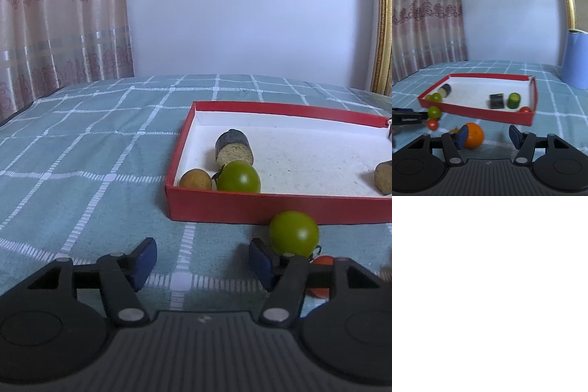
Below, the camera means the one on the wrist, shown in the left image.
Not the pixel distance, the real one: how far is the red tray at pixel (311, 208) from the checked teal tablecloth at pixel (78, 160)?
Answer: 248 mm.
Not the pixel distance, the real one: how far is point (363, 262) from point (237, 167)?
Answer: 122 mm.
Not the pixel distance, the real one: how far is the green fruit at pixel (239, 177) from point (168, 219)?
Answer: 63 mm.
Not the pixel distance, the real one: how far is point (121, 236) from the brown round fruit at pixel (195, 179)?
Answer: 71 mm.
